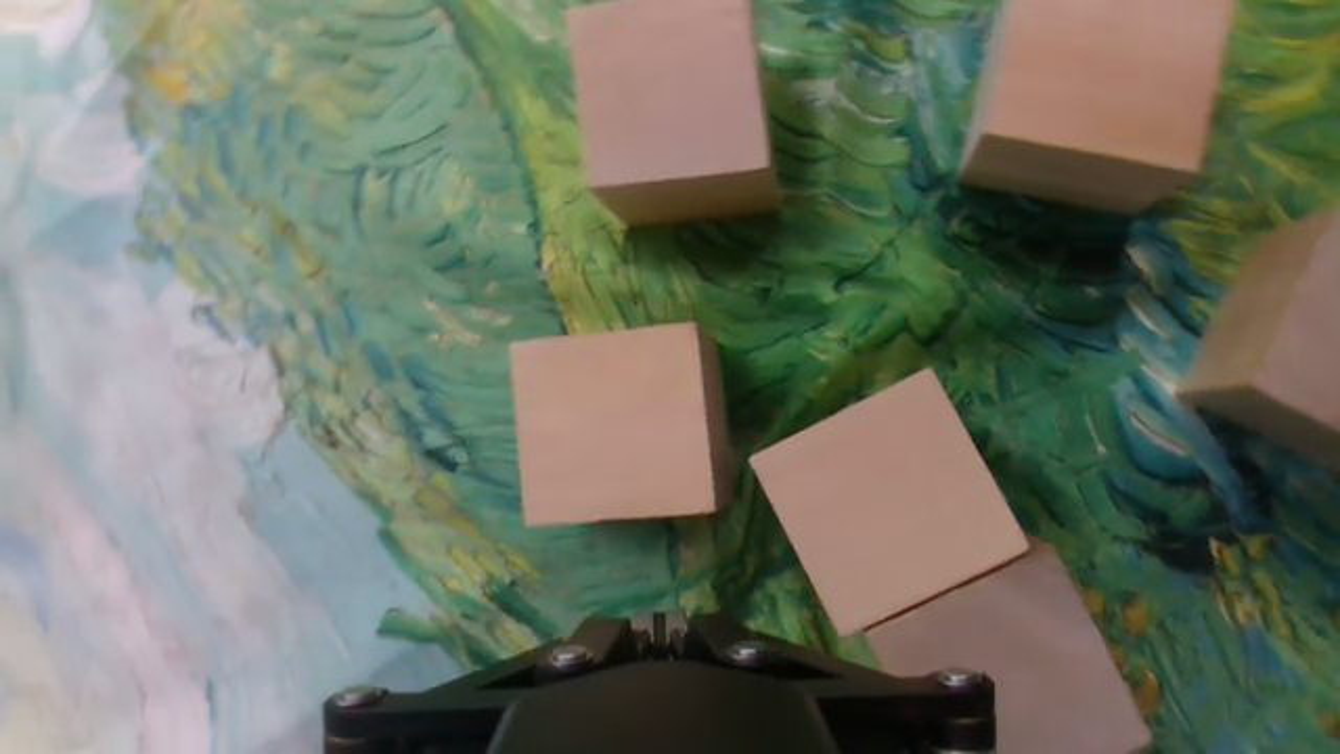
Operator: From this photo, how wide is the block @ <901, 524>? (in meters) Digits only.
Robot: 0.059
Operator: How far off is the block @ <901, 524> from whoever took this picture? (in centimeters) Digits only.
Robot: 27.4
